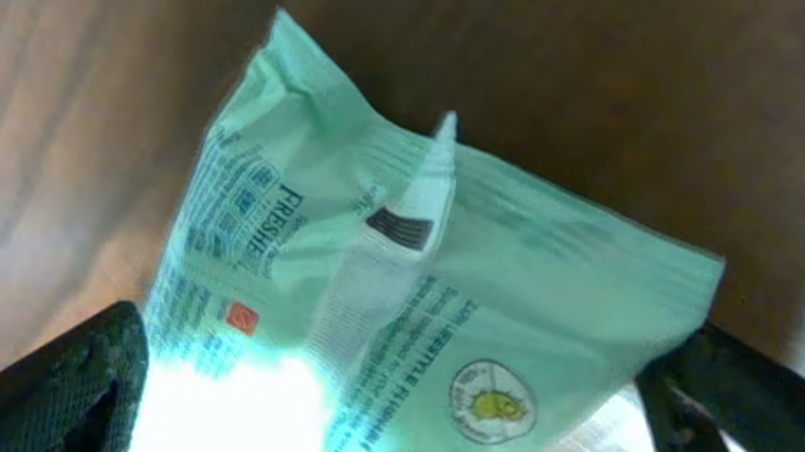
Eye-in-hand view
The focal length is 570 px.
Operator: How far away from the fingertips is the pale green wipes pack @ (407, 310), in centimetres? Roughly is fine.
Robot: Around 1 centimetre to the pale green wipes pack @ (407, 310).
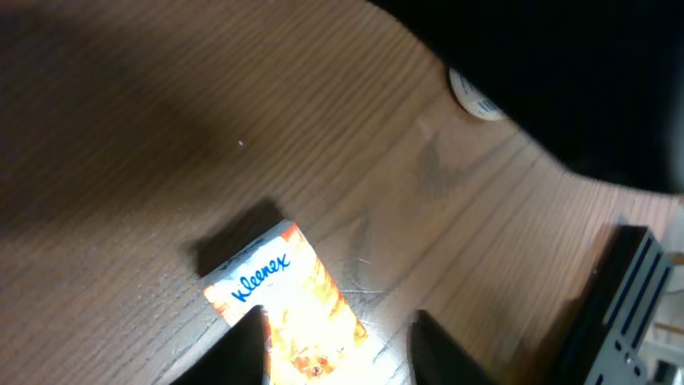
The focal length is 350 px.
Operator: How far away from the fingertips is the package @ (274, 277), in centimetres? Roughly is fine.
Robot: Around 7 centimetres to the package @ (274, 277).
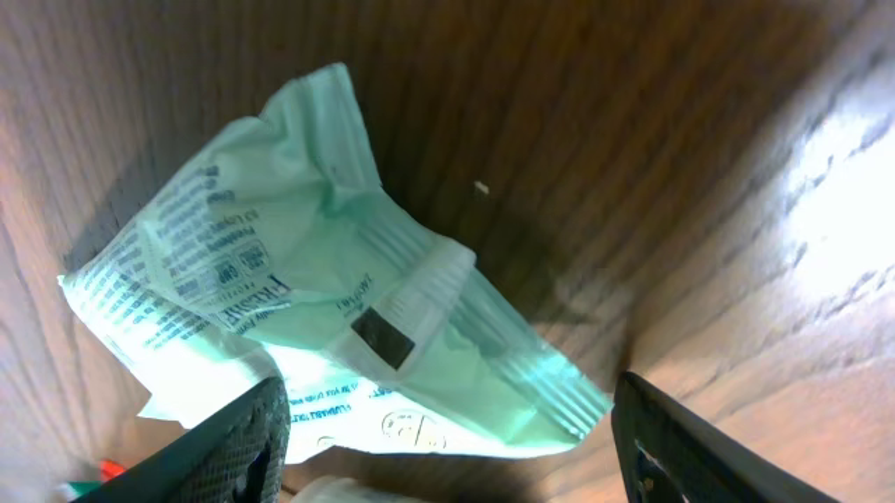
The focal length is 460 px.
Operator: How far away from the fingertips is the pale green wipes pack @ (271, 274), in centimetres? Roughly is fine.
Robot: Around 5 centimetres to the pale green wipes pack @ (271, 274).
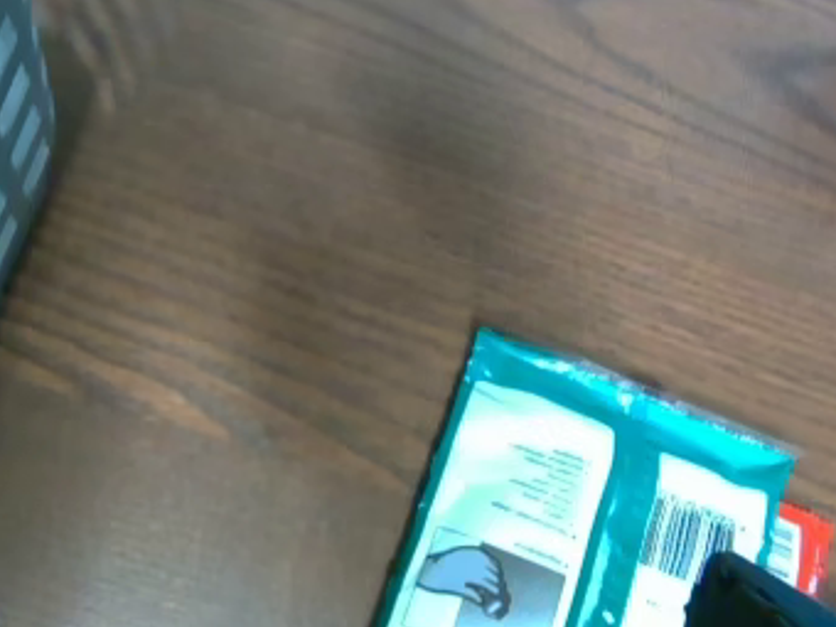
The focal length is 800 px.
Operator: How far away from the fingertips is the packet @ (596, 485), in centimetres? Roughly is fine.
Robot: Around 23 centimetres to the packet @ (596, 485).
